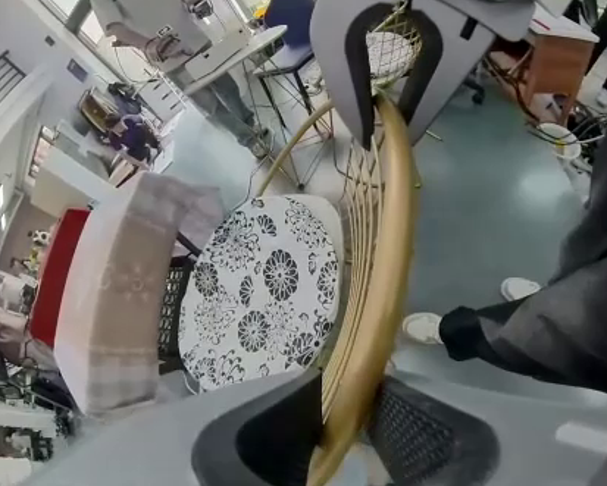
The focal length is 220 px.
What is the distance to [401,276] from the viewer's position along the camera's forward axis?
8.7 centimetres

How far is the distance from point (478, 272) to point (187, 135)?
10.349ft

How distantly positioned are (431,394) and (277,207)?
427 mm

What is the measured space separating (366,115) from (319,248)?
0.885 feet

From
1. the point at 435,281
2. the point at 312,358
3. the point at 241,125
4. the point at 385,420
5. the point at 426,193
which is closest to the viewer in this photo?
the point at 385,420

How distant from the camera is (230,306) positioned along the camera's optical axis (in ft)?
1.528

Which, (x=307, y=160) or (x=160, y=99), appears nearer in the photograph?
(x=307, y=160)

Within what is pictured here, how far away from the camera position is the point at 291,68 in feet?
3.524

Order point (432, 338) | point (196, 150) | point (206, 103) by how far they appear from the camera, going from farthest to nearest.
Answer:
point (196, 150)
point (206, 103)
point (432, 338)

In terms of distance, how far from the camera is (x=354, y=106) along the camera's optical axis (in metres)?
0.129

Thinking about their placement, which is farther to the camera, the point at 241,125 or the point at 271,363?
the point at 241,125

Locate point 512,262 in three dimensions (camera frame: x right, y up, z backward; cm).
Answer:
(76.3, -5.9, -59.9)

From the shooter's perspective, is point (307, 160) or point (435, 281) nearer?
point (435, 281)

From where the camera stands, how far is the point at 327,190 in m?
1.149

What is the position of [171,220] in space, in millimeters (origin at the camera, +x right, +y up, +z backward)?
(-391, 68, -628)

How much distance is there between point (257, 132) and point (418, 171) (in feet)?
4.112

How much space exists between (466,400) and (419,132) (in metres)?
0.154

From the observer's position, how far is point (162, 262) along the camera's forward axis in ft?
1.932

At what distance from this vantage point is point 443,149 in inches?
36.07

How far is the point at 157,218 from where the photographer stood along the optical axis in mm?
586

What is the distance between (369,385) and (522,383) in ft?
2.827

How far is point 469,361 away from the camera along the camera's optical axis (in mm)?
549

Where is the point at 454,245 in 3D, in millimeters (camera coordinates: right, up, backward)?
(578, -4, -730)
